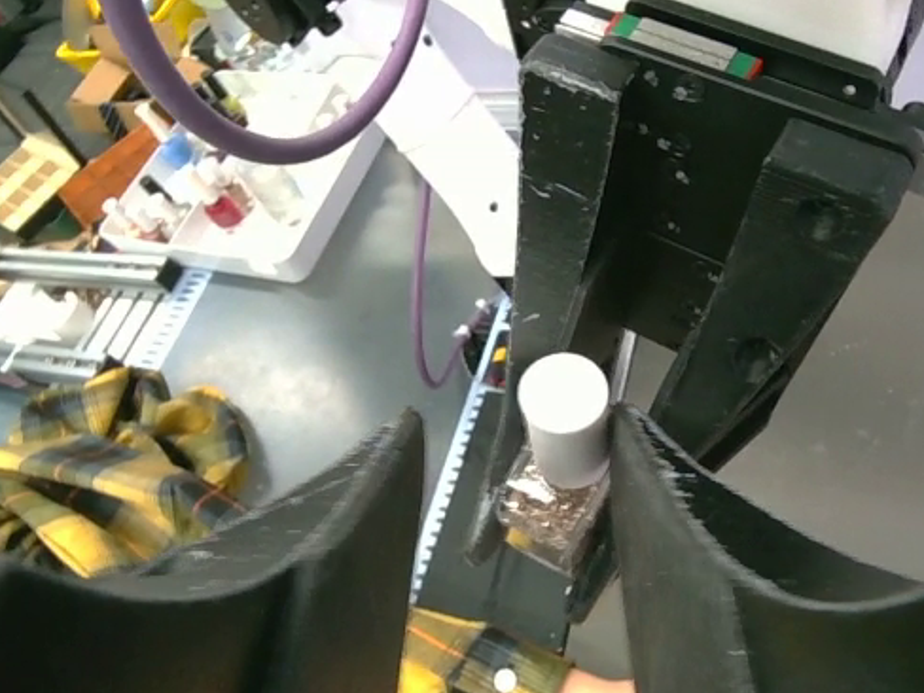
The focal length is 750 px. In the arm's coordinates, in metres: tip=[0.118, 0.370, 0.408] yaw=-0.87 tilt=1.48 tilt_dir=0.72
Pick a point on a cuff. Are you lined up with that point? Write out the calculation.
Cuff: pixel (478, 684)
Going straight down, the gripper lands at: (534, 452)
Offset right in the picture ≈ -0.105 m
Offset up in the picture ≈ 0.002 m
Picture right, in the arm's axes = (cos(yaw), sin(yaw)) = (cos(-0.87), sin(-0.87)) = (0.645, -0.764)
Picture up, in the arm's axes = (-sin(yaw), cos(yaw)) = (0.764, 0.645)
Move = offset right · picture right + offset up · picture up = -0.105 · (0.645, -0.764) + 0.002 · (0.764, 0.645) = (-0.066, 0.082) m
New position = tip + move = (0.118, 0.370) + (-0.066, 0.082) = (0.052, 0.452) m
Length of the move = √((-0.066)² + 0.082²) = 0.105 m
Lined up (within 0.02 m)? 0.105 ≥ 0.02, so no
